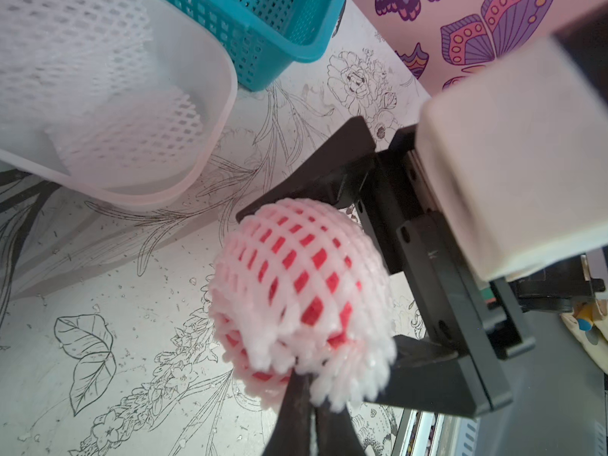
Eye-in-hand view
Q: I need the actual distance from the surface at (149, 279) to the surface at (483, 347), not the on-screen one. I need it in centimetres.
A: approx. 24.1 cm
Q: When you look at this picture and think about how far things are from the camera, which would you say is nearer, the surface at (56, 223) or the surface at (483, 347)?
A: the surface at (483, 347)
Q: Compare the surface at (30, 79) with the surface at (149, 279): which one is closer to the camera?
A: the surface at (30, 79)
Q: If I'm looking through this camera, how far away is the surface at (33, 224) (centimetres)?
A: approx. 20.4 cm
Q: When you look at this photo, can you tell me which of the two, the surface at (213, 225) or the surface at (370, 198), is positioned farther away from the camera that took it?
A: the surface at (213, 225)
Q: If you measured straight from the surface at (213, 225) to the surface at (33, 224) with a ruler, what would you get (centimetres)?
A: approx. 12.9 cm
